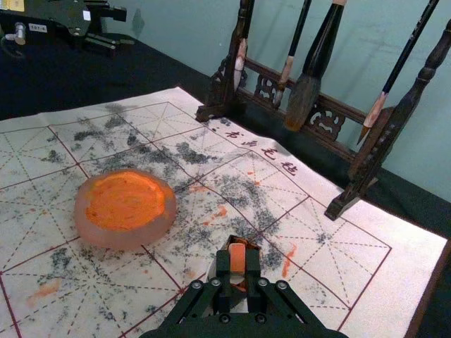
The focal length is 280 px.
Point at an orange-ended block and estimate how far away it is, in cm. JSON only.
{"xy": [237, 249], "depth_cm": 15.4}
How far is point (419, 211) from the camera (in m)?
0.344
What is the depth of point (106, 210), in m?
0.254
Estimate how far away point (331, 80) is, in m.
0.440
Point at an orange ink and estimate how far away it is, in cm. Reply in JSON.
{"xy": [127, 200], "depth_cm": 27.0}
